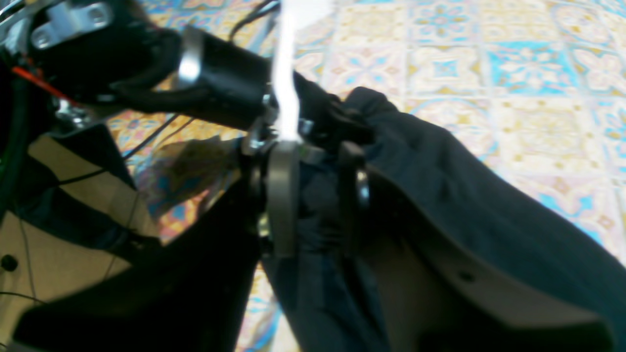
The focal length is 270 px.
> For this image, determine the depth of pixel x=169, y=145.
Approx. 304 mm.
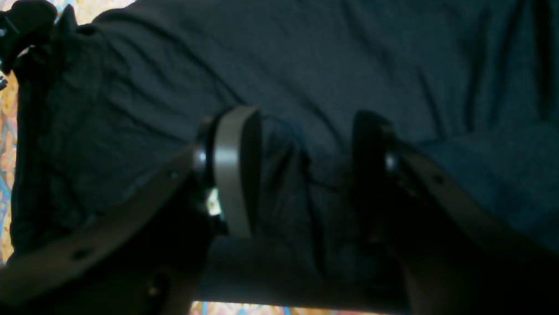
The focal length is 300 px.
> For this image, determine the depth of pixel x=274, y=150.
Approx. 207 mm.
